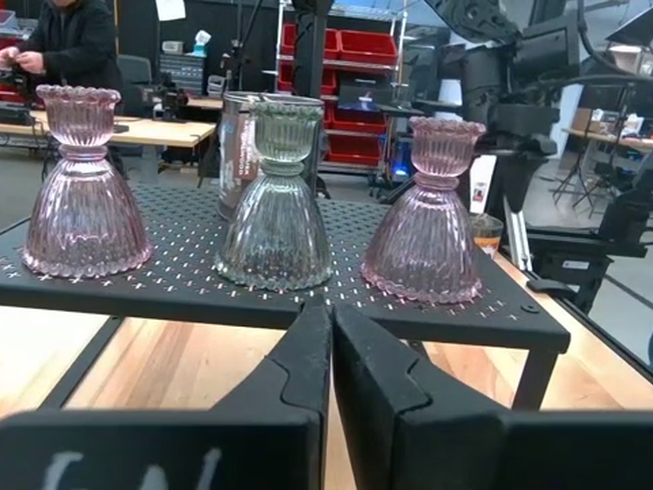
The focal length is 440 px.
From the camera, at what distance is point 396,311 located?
222 millimetres

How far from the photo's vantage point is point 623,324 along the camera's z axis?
2.262 m

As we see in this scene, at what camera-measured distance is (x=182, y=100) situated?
239.5 cm

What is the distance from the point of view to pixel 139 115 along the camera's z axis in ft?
7.733

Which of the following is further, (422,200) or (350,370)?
(422,200)

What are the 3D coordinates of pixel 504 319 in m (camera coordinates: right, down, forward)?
(0.089, 0.037, 0.228)

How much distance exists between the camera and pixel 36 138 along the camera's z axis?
176.2 centimetres

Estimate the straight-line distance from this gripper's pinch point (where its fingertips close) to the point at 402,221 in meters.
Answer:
0.139

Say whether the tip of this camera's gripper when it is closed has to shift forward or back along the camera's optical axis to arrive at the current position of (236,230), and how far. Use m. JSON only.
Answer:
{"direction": "forward", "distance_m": 0.124}

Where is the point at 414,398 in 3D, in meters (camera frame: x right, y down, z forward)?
(0.012, 0.022, 0.063)

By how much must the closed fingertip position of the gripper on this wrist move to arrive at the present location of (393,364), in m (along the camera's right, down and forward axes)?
(0.010, -0.001, -0.037)

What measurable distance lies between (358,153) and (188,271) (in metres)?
4.335

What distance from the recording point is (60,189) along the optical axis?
0.689 ft

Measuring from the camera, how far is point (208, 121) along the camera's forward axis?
2.661m

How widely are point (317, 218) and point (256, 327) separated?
0.070 m

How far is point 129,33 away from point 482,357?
3.868 meters

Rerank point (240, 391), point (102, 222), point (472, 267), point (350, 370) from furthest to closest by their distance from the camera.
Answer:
point (472, 267) → point (102, 222) → point (350, 370) → point (240, 391)

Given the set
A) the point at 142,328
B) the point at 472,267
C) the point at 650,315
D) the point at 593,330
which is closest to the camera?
the point at 472,267

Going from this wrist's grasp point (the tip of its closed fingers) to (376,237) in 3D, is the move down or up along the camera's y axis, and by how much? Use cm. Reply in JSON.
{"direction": "up", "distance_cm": 2.4}

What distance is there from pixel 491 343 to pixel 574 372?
0.275 metres

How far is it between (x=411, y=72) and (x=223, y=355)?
153.06 inches

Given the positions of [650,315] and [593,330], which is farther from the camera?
[650,315]

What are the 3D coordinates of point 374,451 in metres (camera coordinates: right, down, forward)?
(0.008, 0.034, 0.073)

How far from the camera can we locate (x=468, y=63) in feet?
1.884

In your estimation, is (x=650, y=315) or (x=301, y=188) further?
(x=650, y=315)

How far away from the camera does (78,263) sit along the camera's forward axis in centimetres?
20.9

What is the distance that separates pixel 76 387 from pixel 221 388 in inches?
4.41
